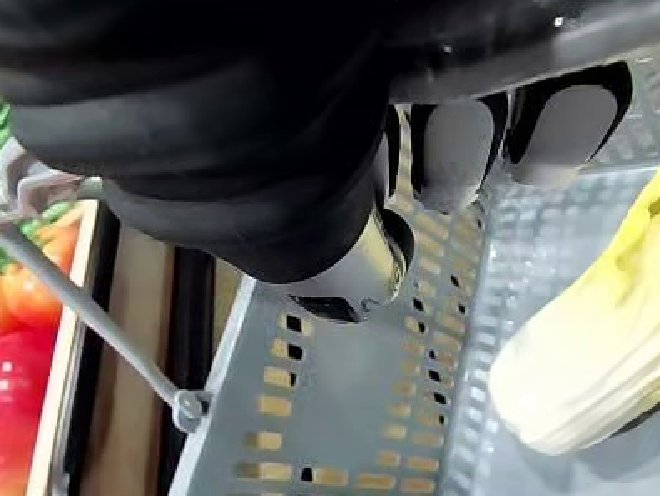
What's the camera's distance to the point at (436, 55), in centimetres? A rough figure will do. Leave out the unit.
7
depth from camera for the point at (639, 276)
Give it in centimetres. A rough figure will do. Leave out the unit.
24
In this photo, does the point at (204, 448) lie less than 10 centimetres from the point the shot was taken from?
No
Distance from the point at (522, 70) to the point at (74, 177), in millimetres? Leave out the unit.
104
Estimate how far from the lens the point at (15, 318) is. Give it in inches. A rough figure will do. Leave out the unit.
17
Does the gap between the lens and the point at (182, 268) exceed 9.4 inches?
Yes
